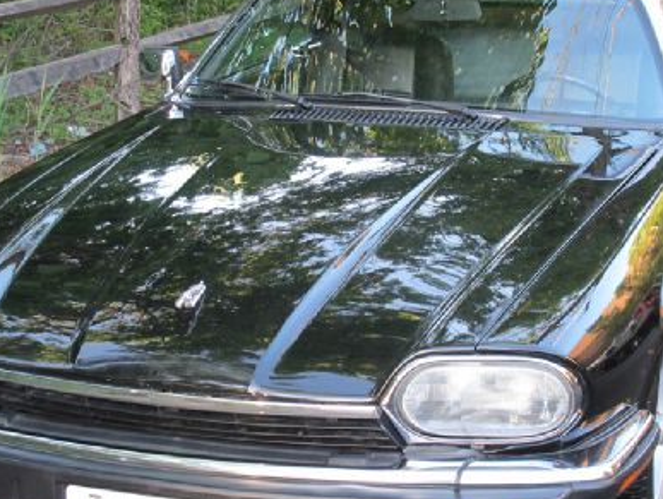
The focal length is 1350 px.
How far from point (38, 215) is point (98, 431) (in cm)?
80

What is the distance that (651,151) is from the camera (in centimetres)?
361

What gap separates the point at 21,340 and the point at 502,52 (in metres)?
1.81

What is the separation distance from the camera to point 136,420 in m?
2.73

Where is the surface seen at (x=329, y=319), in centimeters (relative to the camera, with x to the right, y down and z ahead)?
(0, 14, 277)

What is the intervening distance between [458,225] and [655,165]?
0.68 meters

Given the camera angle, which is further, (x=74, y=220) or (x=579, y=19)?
(x=579, y=19)

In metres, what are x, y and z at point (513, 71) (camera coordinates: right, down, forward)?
(0.53, -0.52, 3.97)

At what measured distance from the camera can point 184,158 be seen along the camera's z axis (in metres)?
3.65

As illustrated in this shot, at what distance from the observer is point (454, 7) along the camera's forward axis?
13.5 feet

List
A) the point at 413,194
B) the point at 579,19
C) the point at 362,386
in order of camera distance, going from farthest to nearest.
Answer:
the point at 579,19
the point at 413,194
the point at 362,386

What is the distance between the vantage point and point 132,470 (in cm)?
265

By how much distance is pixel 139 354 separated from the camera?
2.73m

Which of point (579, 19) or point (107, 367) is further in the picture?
point (579, 19)

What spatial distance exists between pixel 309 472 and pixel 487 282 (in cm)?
59

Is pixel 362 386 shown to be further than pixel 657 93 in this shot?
No

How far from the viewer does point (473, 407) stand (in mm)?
2637

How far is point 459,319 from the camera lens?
107 inches

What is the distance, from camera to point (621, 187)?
132 inches

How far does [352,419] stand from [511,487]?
0.33 m

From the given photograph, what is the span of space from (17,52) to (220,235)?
18.8 ft

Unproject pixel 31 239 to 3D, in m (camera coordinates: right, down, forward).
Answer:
(-0.71, -0.02, 3.22)

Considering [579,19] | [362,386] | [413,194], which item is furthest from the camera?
[579,19]
